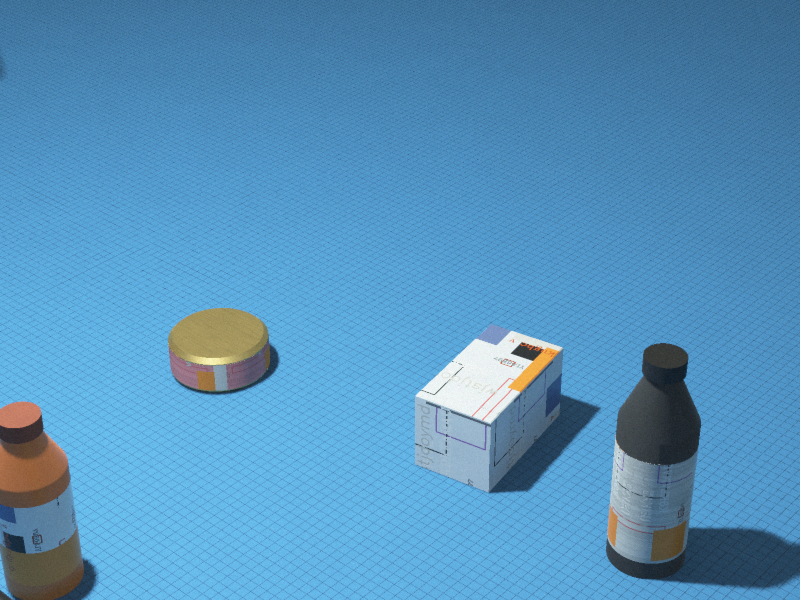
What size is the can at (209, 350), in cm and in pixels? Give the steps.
True size ≈ 8.3 cm
Opposite edges: (169, 350), (269, 350)
Size in pixels = 269 - 169 = 100 px
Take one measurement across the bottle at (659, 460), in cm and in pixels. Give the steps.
True size ≈ 5.5 cm
Opposite edges: (614, 457), (695, 464)
Size in pixels = √((695 - 614)² + (464 - 457)²) = 81 px
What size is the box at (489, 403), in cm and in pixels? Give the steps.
True size ≈ 13.8 cm
Opposite edges: (429, 469), (545, 342)
Size in pixels = √((545 - 429)² + (469 - 342)²) = 172 px
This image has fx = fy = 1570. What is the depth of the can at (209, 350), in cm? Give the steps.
Distance = focal length × true size / size in pixels = 1570 × 8.3 / 100 = 130.3 cm
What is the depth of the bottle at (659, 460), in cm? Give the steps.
Distance = focal length × true size / size in pixels = 1570 × 5.5 / 81 = 106.6 cm
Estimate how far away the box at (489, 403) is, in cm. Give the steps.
Distance = focal length × true size / size in pixels = 1570 × 13.8 / 172 = 126.0 cm
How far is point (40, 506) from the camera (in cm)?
106.2
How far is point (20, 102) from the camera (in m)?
1.798
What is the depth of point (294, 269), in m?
1.484
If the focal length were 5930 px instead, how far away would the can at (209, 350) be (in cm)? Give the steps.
Distance = focal length × true size / size in pixels = 5930 × 8.3 / 100 = 492.2 cm
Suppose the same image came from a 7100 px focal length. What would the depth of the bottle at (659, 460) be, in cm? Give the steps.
Distance = focal length × true size / size in pixels = 7100 × 5.5 / 81 = 482.1 cm
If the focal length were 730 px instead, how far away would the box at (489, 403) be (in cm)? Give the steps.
Distance = focal length × true size / size in pixels = 730 × 13.8 / 172 = 58.6 cm
